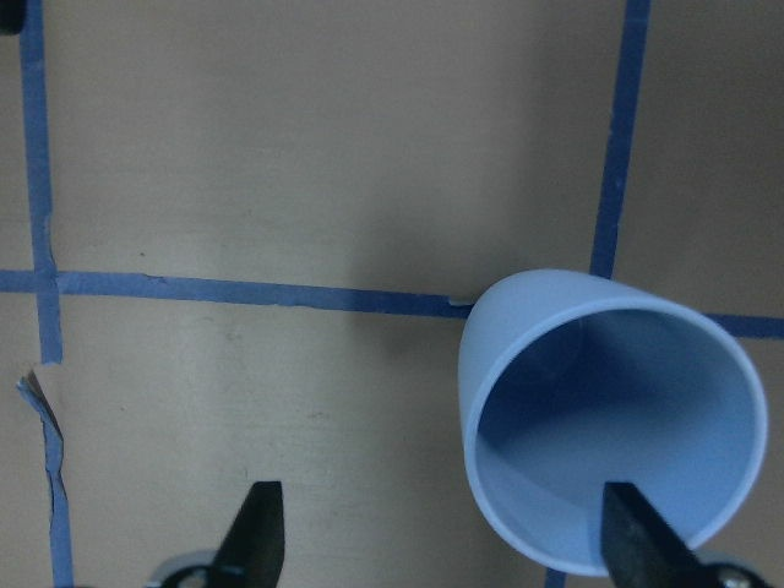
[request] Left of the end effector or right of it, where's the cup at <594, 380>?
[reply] Going by the photo, right.
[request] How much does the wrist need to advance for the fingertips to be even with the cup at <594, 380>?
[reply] About 8.0 cm.
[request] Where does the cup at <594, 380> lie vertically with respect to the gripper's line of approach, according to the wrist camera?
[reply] That's 1.3 cm up, gripper frame.
